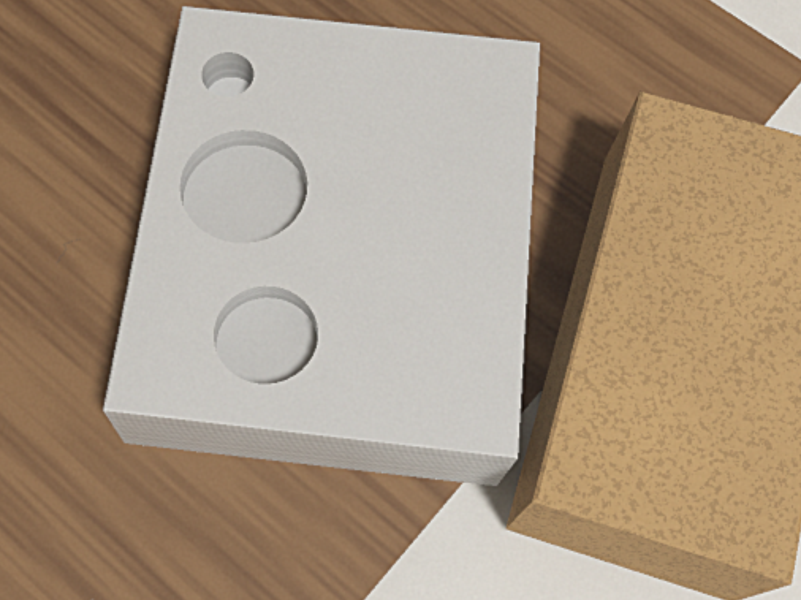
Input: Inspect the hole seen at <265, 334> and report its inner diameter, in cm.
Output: 2.4
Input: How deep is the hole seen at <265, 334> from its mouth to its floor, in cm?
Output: 0.7
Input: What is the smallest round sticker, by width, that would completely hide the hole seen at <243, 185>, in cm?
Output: 3.1
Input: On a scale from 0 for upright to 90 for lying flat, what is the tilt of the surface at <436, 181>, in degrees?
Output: 90
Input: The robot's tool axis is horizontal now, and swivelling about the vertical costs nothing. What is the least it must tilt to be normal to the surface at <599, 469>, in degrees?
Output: 90
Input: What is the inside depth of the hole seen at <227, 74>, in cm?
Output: 1.1
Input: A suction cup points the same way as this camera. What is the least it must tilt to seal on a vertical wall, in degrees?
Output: 67
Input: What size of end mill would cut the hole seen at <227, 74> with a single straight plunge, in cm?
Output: 1.3
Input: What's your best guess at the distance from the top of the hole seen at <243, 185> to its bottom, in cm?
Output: 0.7
